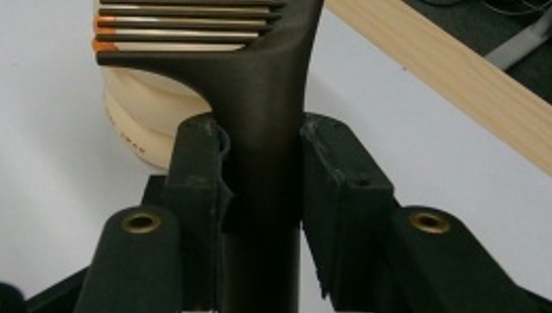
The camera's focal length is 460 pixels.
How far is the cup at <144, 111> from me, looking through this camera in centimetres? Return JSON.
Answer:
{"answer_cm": 21.2}
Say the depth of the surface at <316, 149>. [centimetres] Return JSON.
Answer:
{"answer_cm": 8.9}
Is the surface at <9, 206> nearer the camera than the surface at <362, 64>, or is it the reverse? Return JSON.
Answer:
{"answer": "surface at <9, 206>"}
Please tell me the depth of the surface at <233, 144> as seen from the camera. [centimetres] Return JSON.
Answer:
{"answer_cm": 9.7}
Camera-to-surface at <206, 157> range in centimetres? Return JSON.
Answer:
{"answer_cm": 8.3}
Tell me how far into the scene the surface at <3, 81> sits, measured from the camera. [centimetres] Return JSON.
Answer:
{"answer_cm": 26.7}
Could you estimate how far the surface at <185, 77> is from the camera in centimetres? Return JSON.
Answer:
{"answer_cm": 9.7}
